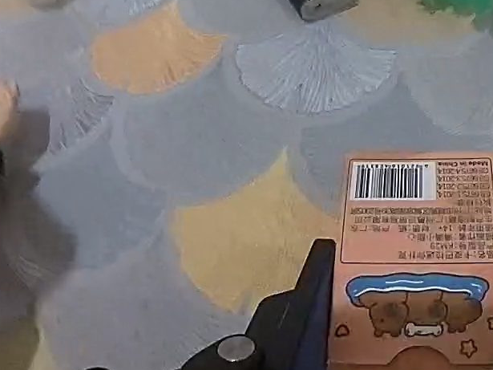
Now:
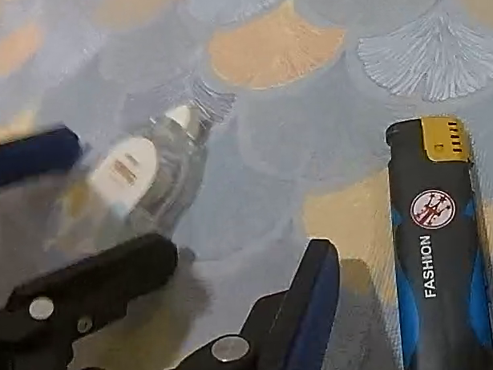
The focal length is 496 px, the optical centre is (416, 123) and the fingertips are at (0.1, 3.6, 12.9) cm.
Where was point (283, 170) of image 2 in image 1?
[155, 179]
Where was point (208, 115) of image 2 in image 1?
[85, 118]
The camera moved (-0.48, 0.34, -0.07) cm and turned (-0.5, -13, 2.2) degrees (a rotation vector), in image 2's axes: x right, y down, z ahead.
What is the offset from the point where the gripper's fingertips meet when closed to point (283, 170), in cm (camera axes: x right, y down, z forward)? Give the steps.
Same point in image 1: (155, 179)
Lens distortion: too large to triangulate
Estimated depth ≈ 15.2 cm
Right of the camera = (x - centre x) × depth / focal length = (283 - 416) × 15.2 / 496 = -4.1 cm
Down from the camera = (y - centre y) × depth / focal length = (170 - 123) × 15.2 / 496 = 1.4 cm
Offset = (right, down, depth) - fingertips = (-4.1, 1.4, 15.2) - (0.1, 3.6, 12.9) = (-4.2, -2.2, 2.3) cm
Between the fingers? no
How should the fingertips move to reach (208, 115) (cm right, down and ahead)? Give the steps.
Same point in image 1: (85, 118)
Lens distortion: too large to triangulate
Estimated depth ≈ 17.0 cm
Right of the camera ≈ -7.6 cm
Down from the camera ≈ -0.3 cm
Offset = (right, down, depth) - fingertips = (-7.6, -0.3, 17.0) - (0.1, 3.6, 12.9) = (-7.7, -3.9, 4.1) cm
Between the fingers? no
